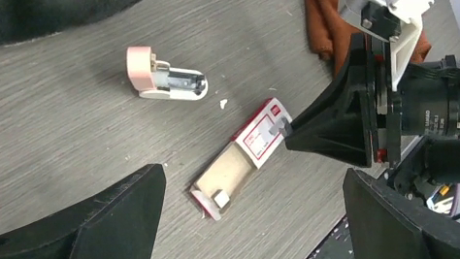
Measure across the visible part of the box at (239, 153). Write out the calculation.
Real size ≈ 3.8 cm
Opposite edges: (228, 145), (257, 168)
Apparent size = √((257 - 228)² + (168 - 145)²) = 37 px
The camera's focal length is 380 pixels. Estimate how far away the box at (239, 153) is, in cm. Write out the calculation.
Depth = focal length · real size / apparent size = 380 · 3.8 / 37 = 39.0 cm
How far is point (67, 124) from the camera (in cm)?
28.8
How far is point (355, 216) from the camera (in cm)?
13.2
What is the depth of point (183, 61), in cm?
35.1
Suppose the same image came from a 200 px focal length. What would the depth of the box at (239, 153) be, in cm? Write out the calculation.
Depth = focal length · real size / apparent size = 200 · 3.8 / 37 = 20.5 cm
